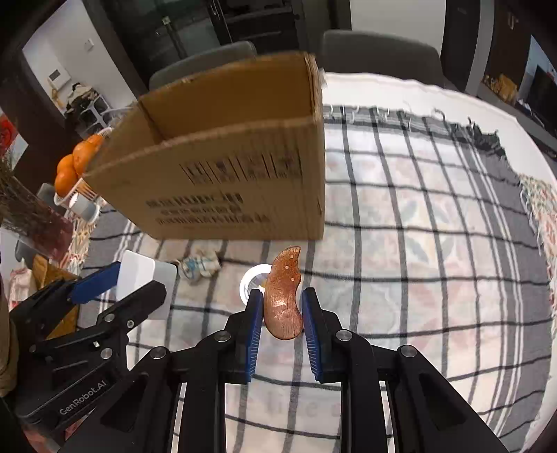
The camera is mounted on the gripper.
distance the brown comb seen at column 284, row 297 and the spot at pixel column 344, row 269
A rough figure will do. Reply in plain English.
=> The distance is about 118 mm.
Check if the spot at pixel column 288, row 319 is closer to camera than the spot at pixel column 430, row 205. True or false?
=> True.
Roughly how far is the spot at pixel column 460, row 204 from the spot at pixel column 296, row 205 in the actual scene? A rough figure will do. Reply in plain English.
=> It comes to 242 mm.
